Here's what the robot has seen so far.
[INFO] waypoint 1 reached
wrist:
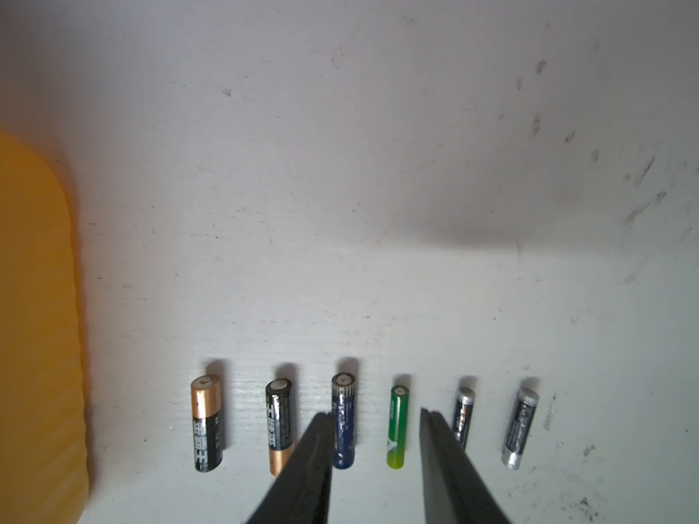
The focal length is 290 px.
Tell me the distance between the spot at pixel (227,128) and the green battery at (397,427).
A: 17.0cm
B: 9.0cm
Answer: A
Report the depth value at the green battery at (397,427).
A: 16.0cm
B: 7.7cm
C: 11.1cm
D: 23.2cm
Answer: A
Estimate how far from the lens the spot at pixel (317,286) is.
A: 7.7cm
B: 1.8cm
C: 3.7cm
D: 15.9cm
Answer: D
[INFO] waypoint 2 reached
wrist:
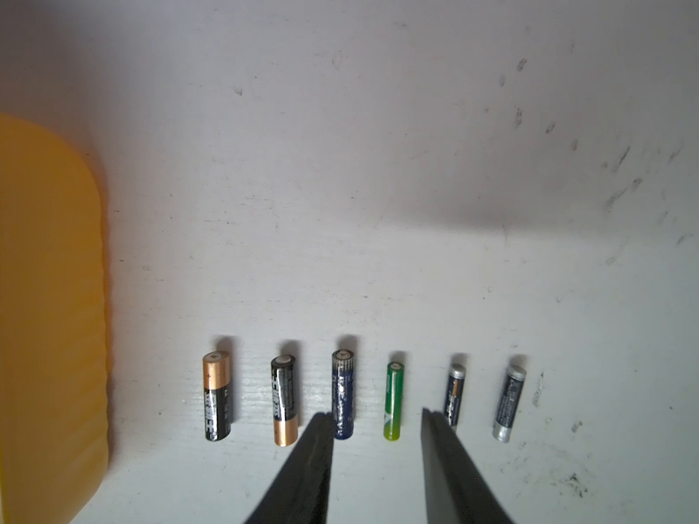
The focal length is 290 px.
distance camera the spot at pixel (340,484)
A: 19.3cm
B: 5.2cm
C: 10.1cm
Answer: A
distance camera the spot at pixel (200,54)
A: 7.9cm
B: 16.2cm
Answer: B
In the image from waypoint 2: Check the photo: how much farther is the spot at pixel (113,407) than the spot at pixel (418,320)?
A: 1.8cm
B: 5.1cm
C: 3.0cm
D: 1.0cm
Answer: C
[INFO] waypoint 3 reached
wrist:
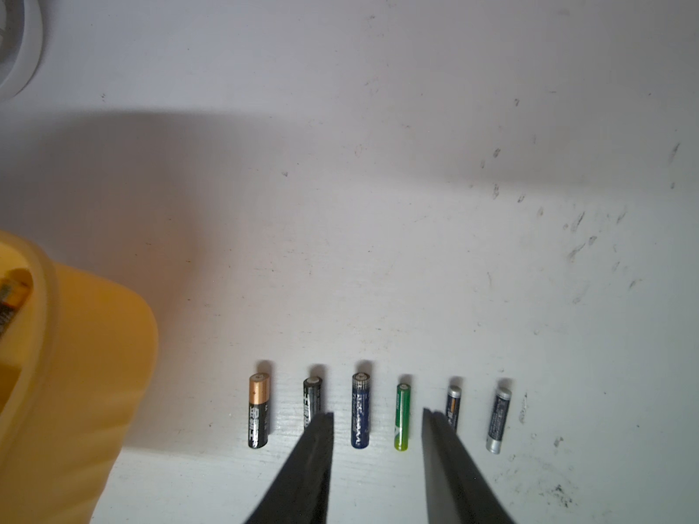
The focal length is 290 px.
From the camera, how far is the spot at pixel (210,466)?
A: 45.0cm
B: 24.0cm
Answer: B
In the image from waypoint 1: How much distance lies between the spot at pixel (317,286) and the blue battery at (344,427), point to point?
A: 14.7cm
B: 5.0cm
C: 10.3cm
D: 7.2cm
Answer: D
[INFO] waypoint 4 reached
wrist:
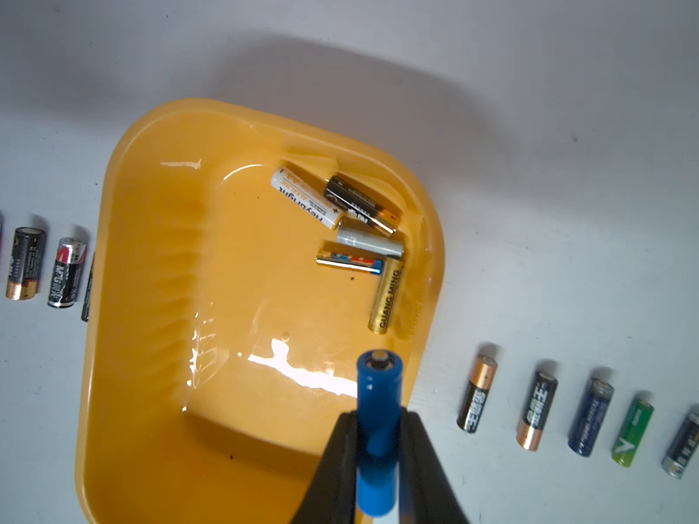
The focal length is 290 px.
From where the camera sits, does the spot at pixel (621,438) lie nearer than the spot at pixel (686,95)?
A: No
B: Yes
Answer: A
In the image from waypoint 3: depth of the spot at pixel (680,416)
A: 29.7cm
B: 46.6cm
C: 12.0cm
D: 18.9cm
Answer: D
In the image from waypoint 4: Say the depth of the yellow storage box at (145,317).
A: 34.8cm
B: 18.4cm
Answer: B
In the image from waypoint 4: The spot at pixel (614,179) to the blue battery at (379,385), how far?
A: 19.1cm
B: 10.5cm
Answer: A
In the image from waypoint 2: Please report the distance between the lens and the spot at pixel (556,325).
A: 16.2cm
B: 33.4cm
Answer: A
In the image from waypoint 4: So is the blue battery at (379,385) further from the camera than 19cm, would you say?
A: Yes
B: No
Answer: B
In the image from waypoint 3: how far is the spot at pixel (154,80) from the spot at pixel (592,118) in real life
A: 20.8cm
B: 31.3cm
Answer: B
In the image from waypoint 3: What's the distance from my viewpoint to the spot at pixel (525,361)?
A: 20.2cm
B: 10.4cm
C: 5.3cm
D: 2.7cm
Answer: A
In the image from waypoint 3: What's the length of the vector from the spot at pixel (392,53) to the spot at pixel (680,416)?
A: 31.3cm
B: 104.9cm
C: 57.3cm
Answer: A
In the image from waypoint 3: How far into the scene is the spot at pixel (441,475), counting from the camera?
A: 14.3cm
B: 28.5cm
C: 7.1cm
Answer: C
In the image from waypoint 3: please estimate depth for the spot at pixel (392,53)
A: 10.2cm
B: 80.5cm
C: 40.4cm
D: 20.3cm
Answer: D
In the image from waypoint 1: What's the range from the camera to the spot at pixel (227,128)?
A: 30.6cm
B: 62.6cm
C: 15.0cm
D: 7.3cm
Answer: C
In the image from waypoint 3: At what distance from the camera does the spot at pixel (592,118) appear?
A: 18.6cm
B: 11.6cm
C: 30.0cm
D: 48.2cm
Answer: A
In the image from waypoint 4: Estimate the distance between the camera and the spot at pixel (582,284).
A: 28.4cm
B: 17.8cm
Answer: B
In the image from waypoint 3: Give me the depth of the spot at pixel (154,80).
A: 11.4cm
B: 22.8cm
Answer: B
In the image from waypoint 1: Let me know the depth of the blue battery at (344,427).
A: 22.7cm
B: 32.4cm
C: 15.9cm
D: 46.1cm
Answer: C
